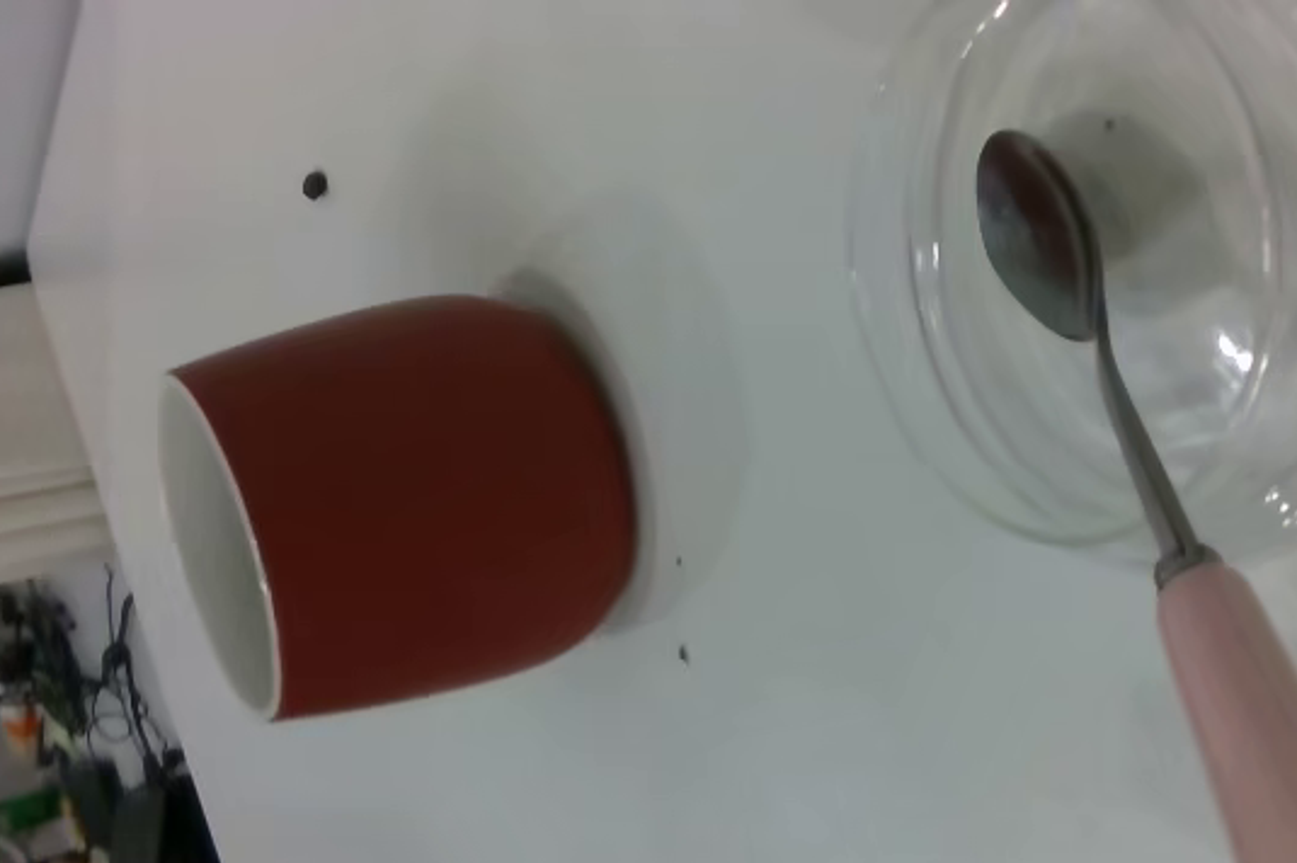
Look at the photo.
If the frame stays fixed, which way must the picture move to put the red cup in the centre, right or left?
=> right
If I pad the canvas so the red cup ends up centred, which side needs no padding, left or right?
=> right
